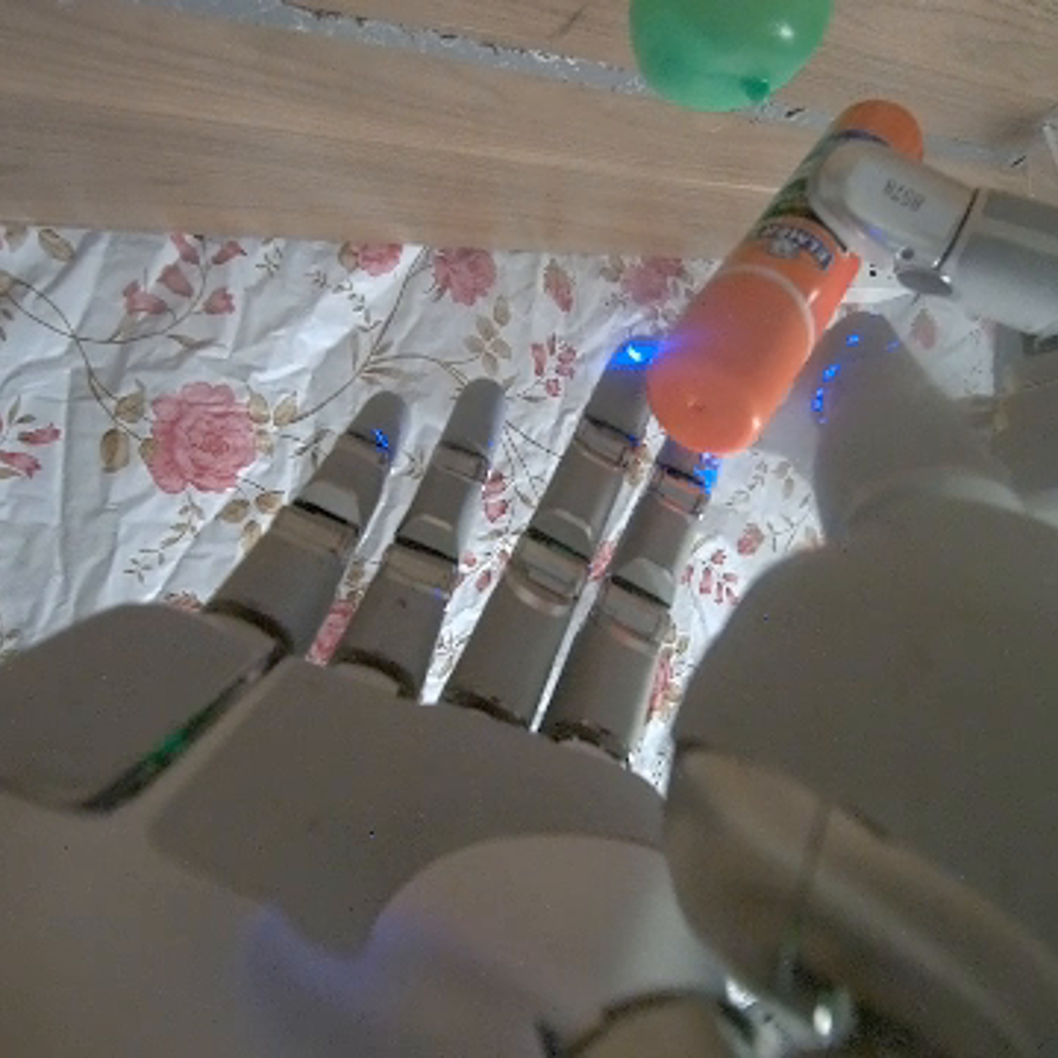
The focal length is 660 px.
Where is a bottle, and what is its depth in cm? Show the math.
Location: (724, 48)
Edges: (636, 55), (809, 55)
Span in pixels = 809 - 636 = 173 px
Actual span ~ 6.0 cm
Distance from the camera = focal length * actual span / span in pixels = 660 * 6.0 / 173 = 22.9 cm
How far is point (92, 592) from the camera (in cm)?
47.5
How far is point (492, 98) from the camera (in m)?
0.364
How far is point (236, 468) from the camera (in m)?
0.520
